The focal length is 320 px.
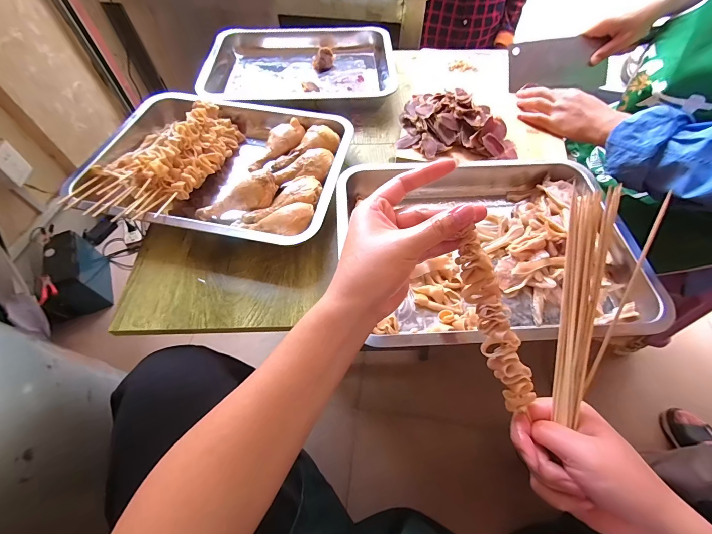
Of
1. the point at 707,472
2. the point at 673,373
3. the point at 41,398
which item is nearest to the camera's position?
the point at 41,398

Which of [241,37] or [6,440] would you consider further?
[241,37]

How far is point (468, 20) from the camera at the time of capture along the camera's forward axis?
1178mm

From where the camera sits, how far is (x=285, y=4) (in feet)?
2.526

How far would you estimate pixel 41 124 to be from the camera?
0.891 metres

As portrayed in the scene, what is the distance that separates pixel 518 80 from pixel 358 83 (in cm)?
29.9

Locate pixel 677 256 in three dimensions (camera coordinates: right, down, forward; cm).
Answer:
(60.1, -1.9, 60.0)

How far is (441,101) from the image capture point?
520 millimetres

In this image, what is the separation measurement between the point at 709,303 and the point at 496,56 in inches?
25.68

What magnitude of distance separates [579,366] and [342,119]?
44.8cm

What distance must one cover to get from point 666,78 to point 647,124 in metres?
0.109

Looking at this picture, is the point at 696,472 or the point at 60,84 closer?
the point at 696,472

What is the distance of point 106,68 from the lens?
1.029m

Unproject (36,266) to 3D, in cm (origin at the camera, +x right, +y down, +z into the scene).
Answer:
(-92.3, -0.2, 92.6)

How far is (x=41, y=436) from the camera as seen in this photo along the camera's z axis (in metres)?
0.404

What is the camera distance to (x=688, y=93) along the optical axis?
0.450m

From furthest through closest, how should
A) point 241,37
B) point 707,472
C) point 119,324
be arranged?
point 241,37 → point 707,472 → point 119,324

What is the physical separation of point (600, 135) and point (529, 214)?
21.0cm

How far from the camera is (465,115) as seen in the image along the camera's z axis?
19.27 inches

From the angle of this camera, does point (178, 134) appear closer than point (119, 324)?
No

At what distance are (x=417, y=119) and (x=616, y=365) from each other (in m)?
0.902

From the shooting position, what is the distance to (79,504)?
0.460 meters

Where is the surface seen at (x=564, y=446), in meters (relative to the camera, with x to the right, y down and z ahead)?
(0.167, 0.144, 0.257)
